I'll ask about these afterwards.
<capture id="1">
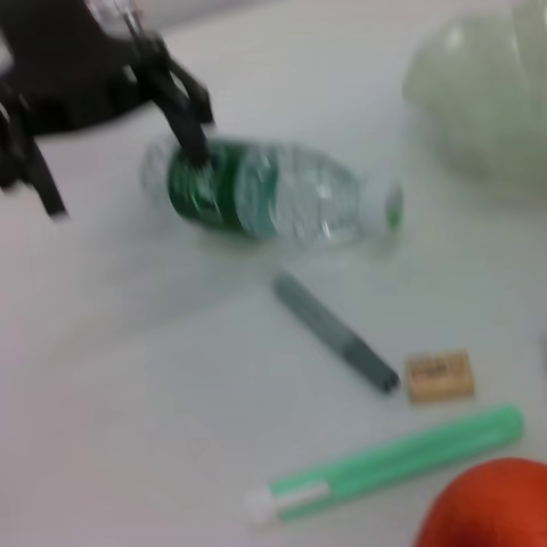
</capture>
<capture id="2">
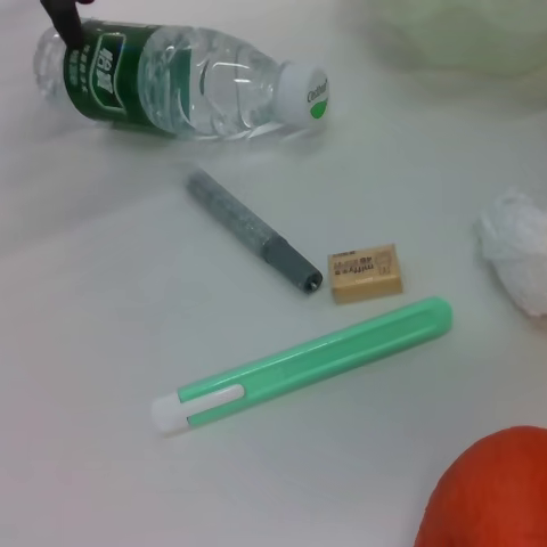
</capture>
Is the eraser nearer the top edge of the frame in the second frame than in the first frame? yes
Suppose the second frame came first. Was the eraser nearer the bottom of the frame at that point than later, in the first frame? no
